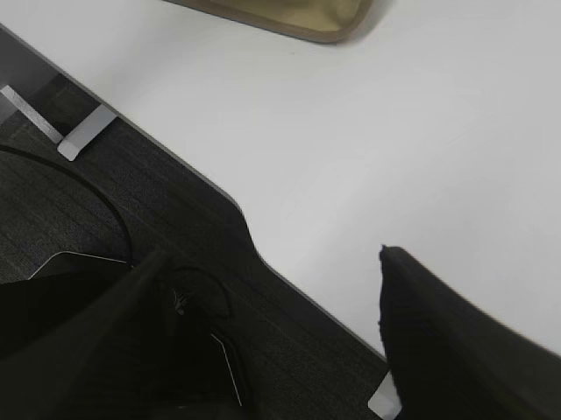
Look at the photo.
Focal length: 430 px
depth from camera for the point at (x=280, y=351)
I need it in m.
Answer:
approximately 0.993 meters
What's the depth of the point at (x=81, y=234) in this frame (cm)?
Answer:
approximately 114.7 centimeters
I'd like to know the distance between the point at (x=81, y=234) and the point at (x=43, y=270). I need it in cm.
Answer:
approximately 12.5 centimeters
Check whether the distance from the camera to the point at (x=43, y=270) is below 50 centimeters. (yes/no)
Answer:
no
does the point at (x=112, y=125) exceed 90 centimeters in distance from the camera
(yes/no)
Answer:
yes
